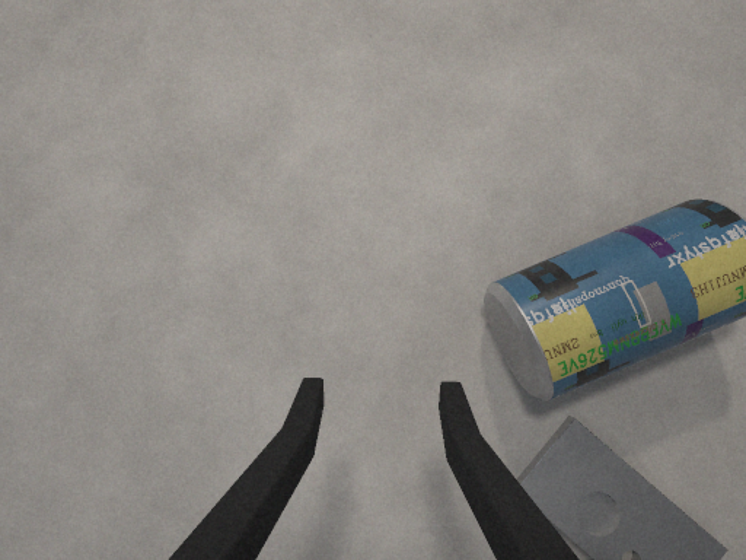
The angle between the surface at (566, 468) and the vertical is 90 degrees.
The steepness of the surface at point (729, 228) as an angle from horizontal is 22 degrees.
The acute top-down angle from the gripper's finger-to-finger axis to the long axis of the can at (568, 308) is 24 degrees.
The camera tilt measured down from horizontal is 82 degrees.
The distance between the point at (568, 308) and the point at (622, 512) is 0.128 m.
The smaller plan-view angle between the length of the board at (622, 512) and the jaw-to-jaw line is 40 degrees.
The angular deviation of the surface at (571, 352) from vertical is 70 degrees.
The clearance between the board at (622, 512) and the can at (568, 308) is 0.026 m.
